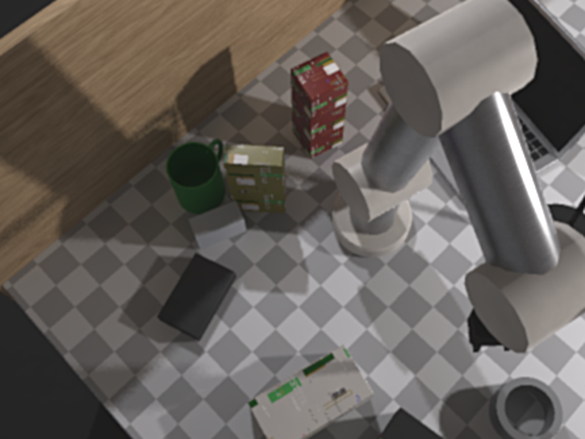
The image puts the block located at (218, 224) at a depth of 114.6 cm.
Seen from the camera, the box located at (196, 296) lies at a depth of 112.6 cm.
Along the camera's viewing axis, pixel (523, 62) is 64.6 cm out.
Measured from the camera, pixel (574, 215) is 110.0 cm away.
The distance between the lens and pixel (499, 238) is 70.7 cm.
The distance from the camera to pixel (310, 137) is 118.2 cm.
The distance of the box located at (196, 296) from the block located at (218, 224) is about 12.6 cm.
